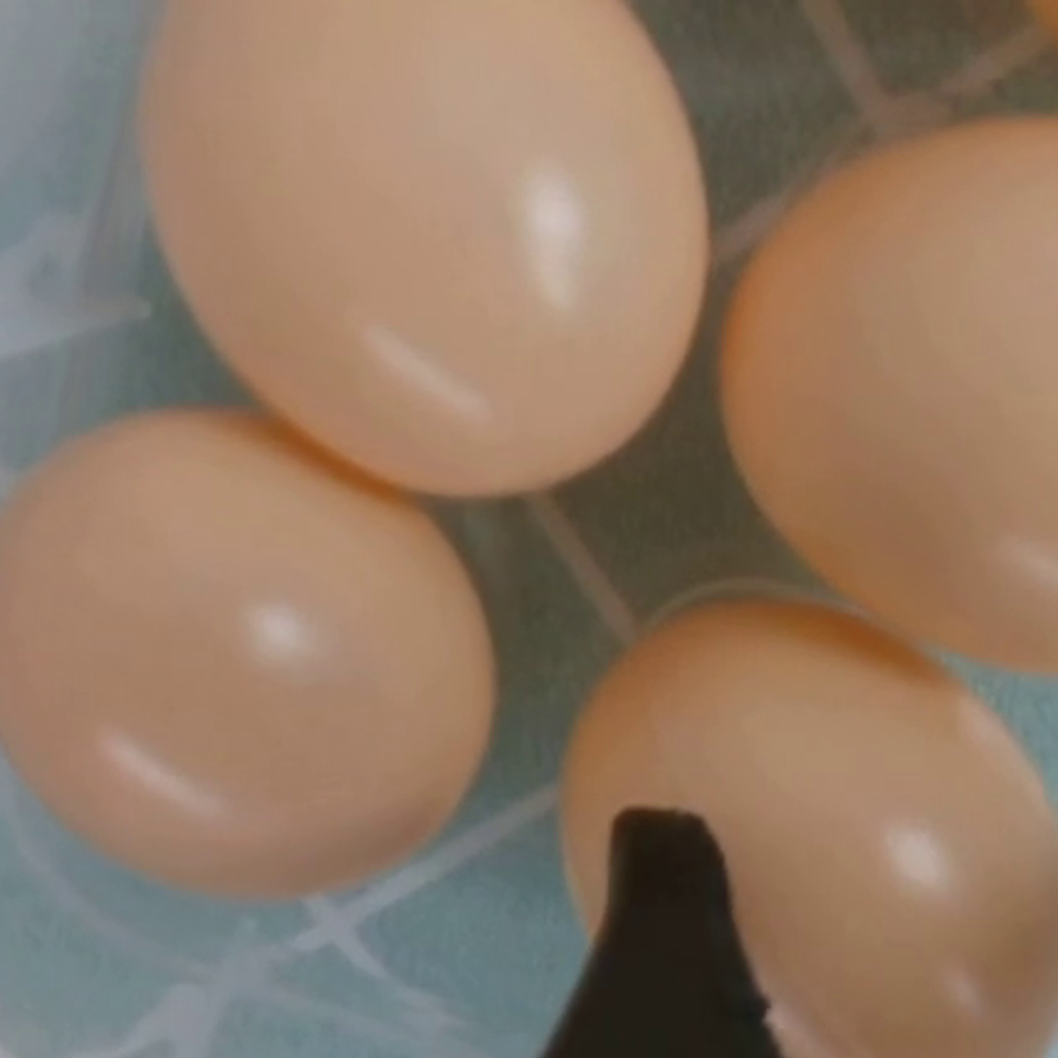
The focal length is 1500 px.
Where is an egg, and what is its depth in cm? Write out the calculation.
Location: (826, 868)
Edge pixels: (611, 673), (1051, 1036)
Size in the image = sqrt((1051 - 611)^2 + (1036 - 673)^2) = 570 px
Actual size: about 4.9 cm
Depth = focal length * actual size / size in the image = 1500 * 4.9 / 570 = 12.9 cm
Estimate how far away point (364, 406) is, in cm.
11.4
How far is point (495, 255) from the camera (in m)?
0.108
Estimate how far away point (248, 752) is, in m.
0.124
